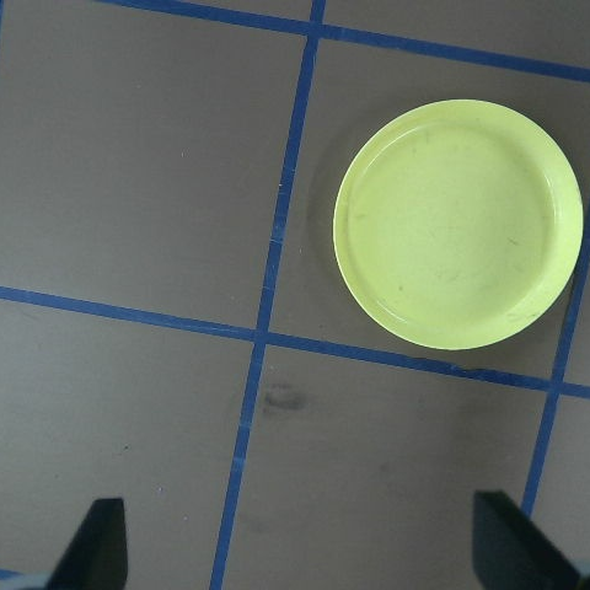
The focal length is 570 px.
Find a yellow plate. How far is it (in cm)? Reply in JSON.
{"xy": [459, 212], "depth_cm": 43.2}
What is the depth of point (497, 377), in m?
0.447
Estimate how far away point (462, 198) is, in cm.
43.1
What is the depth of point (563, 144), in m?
0.427
